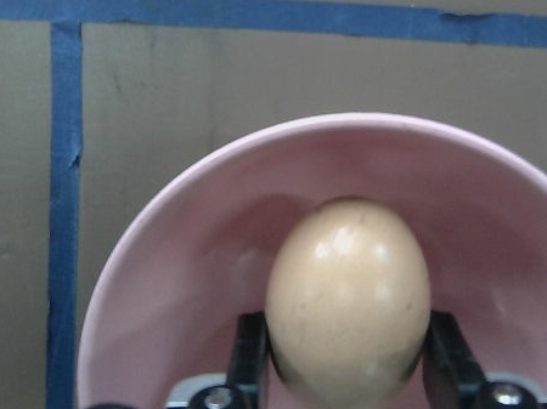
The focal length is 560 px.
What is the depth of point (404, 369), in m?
0.14
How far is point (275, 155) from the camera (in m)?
0.14
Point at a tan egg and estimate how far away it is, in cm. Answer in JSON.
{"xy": [349, 307], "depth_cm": 13.5}
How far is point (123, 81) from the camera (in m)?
0.18
